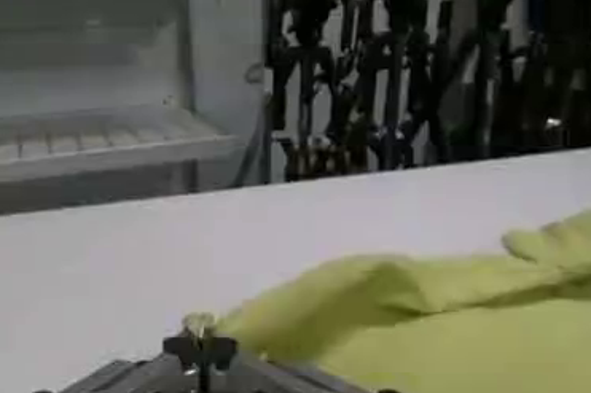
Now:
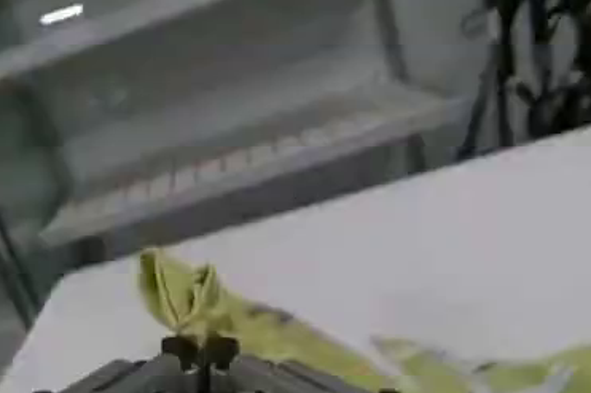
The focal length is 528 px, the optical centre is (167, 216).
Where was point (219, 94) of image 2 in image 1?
[3, 77]
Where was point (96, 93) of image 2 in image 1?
out of view
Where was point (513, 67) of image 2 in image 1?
[283, 120]
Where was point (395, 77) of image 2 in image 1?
[185, 103]
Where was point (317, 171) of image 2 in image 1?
[95, 181]
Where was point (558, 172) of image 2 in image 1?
[297, 217]
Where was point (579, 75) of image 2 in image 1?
[328, 140]
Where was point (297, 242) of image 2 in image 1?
[24, 250]
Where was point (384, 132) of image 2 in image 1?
[161, 153]
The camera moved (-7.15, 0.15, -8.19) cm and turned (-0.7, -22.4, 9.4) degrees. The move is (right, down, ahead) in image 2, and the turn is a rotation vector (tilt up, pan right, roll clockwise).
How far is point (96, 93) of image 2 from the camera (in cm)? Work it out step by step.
In image 1: out of view, so can't triangulate
Depth by eye ≈ 139.4 cm
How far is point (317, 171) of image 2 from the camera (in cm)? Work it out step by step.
In image 1: (95, 181)
Lens distortion: small
Corrected for the turn = (95, 181) rotated by (0.7, 22.4, -9.4) degrees = (298, 169)
Shift in x = 298 - 317 = -19 px
Pixels from centre = 298 - 167 = 131 px
Depth = (focal length × move right - pixels from centre × move ahead) / shift = (528 × (-7.15) - 131 × (-8.19)) / (-19) = (-3775.2 - (-1072.89)) / (-19) = -2702.31 / (-19) = 142.2 cm
